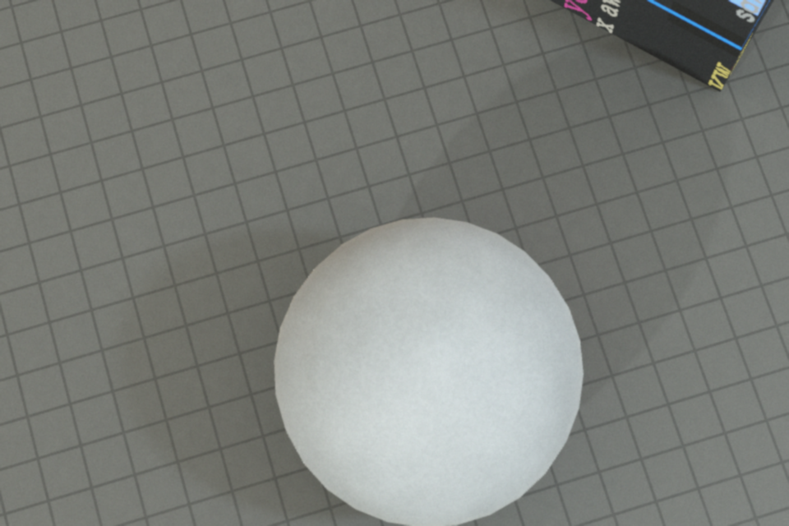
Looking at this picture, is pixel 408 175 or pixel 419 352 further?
pixel 408 175

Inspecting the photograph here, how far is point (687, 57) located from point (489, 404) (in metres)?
0.122

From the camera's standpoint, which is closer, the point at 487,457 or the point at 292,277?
the point at 487,457

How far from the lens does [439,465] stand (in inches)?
13.02

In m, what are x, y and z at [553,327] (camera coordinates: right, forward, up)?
(0.033, 0.340, -0.013)

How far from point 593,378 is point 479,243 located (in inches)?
2.57

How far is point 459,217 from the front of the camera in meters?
0.404

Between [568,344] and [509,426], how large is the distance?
0.079 ft

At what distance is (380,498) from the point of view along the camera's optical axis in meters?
0.340

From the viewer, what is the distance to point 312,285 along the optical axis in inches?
13.66

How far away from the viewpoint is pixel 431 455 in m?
0.329

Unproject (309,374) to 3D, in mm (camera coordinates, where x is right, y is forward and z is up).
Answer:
(-17, 337, -23)

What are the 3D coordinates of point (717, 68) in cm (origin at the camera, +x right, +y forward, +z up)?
(7.8, 40.1, 4.7)

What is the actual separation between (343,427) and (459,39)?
0.126 m

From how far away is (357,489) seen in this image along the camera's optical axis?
1.116 feet

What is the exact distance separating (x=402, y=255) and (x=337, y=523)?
7.8 centimetres

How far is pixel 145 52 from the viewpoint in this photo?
41.7 cm

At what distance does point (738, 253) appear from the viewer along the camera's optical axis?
401 millimetres

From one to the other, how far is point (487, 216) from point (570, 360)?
69mm

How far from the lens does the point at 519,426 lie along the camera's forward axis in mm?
333
